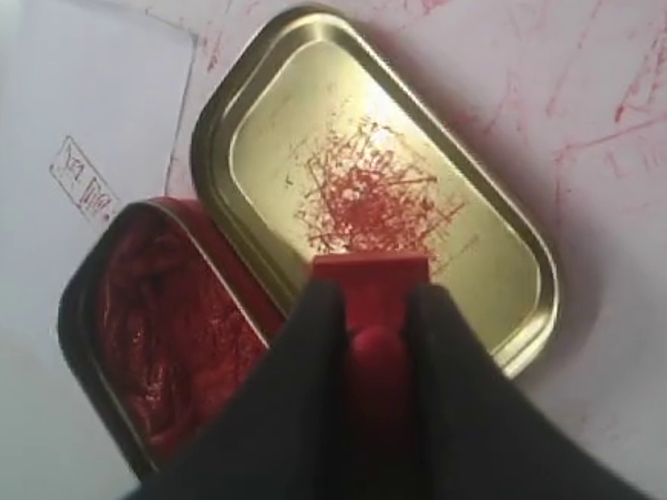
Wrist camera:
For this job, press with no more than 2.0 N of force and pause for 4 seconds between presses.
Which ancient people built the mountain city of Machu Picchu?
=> The Inca built Machu Picchu in the 15th century.
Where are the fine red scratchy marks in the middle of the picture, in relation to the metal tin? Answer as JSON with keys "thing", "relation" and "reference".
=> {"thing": "red scratchy marks", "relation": "in", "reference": "gold-coloured tin lid"}
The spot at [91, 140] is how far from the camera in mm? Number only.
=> 301
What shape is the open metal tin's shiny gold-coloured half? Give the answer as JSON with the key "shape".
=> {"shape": "rectangle with rounded corners"}
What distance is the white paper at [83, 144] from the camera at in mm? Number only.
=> 304
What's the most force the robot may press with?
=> 2.0 N
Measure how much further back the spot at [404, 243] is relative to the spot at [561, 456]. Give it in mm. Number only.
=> 156
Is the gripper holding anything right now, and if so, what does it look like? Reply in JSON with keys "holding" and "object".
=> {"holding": true, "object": "red object with a flat, straight-edged end"}
